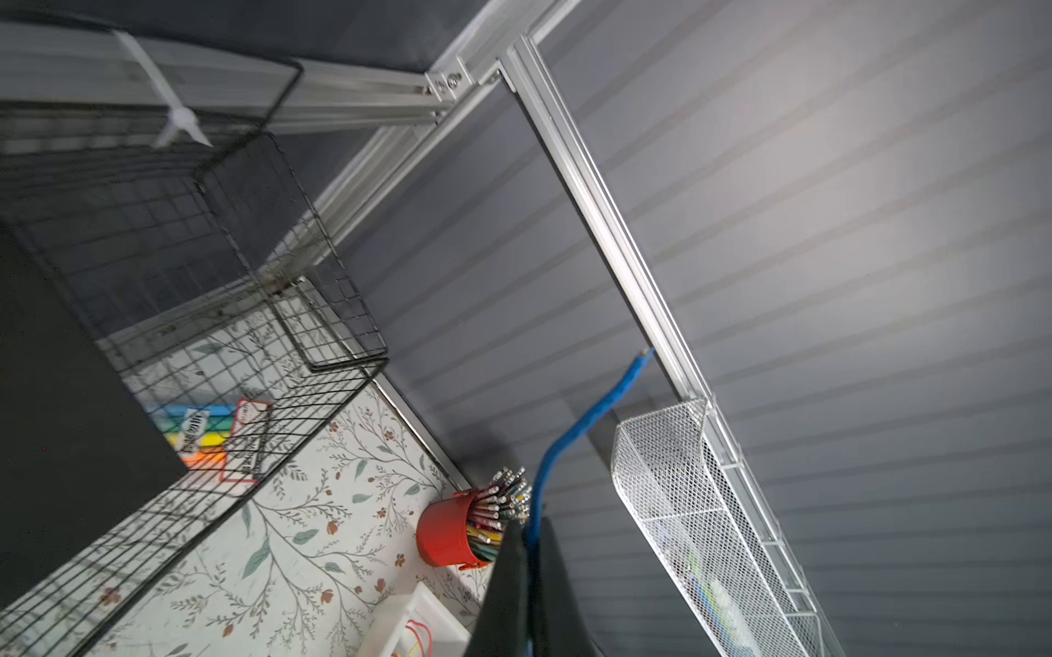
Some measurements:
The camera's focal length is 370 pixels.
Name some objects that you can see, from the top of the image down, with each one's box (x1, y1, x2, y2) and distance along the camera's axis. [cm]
white zip tie: [113, 30, 212, 148]; 17.3 cm
white mesh basket: [611, 400, 832, 657]; 42.2 cm
red cup: [416, 489, 489, 570]; 55.4 cm

